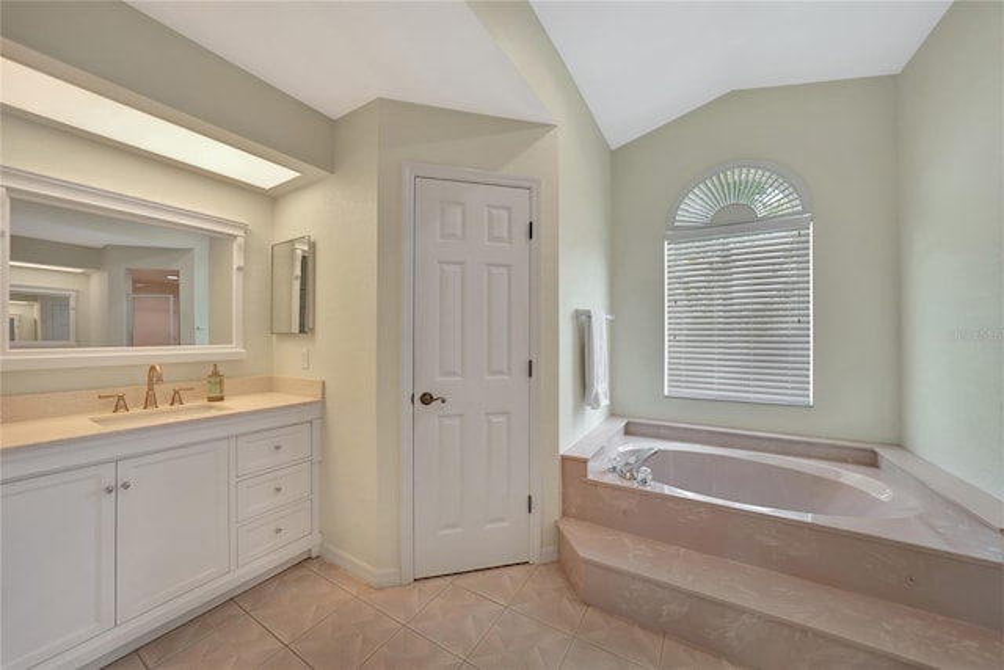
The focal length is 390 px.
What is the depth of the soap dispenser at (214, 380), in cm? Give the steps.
Edges: (214, 363), (215, 402)
Physical size ≈ 21.0 cm
Apparent size = √((215 − 214)² + (402 − 363)²) = 39 px
Depth = focal length × physical size / apparent size = 390 × 21.0 / 39 = 210.0 cm
